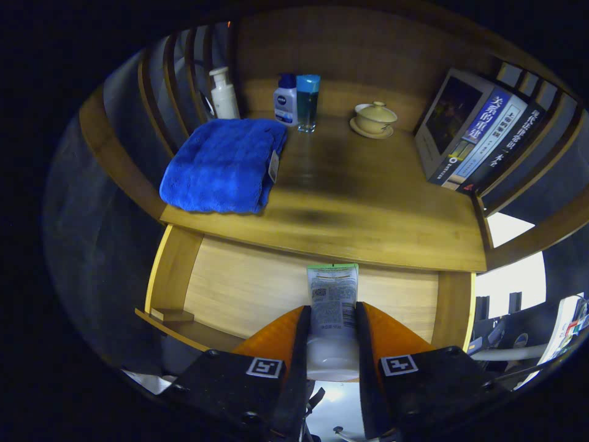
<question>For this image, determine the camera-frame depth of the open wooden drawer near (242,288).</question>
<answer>36.8 cm</answer>
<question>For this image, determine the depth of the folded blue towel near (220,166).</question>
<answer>27.7 cm</answer>
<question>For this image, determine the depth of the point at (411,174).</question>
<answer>32.3 cm</answer>
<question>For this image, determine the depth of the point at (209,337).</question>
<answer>27.9 cm</answer>
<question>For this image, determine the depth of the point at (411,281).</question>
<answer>34.5 cm</answer>
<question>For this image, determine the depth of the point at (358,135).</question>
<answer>38.5 cm</answer>
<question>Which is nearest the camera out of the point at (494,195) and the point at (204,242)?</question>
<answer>the point at (494,195)</answer>
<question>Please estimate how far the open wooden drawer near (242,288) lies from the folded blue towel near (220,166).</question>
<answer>25.9 cm</answer>
